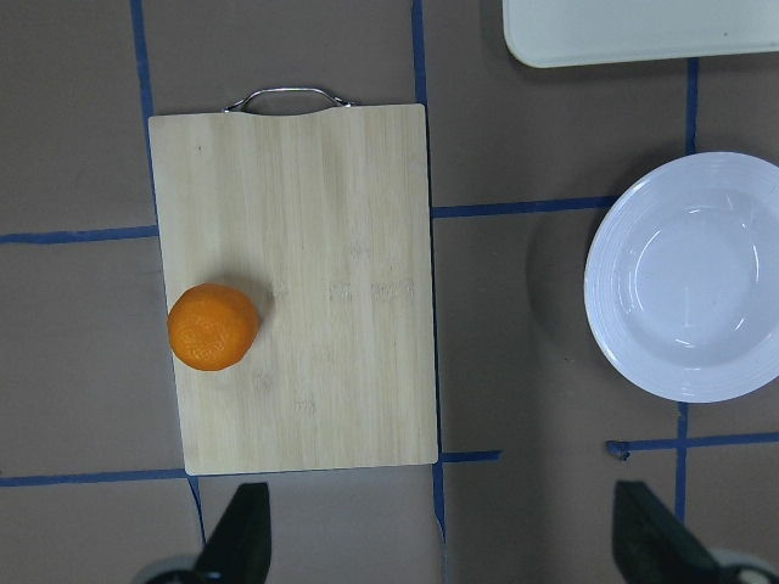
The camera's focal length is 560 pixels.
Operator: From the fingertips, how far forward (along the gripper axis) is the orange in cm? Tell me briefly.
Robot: Approx. 28.9 centimetres.
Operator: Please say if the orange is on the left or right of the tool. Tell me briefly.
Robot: Left, I think.
